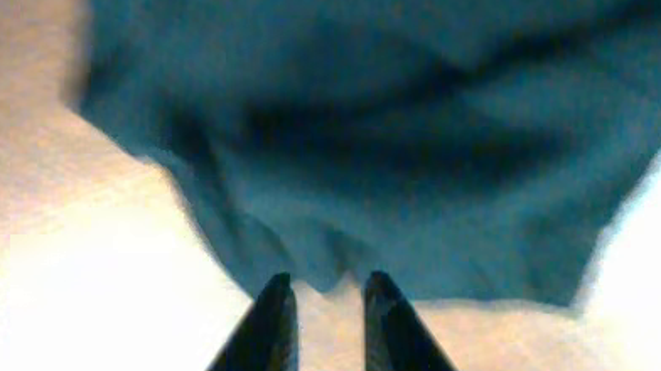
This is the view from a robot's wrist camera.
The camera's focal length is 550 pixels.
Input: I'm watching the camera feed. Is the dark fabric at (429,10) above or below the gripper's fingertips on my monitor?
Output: The dark fabric at (429,10) appears above the gripper's fingertips in the camera image.
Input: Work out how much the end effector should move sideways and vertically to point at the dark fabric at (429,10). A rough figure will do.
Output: Move 0.03 m right and 0.02 m up.
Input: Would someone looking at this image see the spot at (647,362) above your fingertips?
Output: No.
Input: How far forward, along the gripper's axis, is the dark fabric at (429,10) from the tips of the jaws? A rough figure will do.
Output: About 0.10 m.
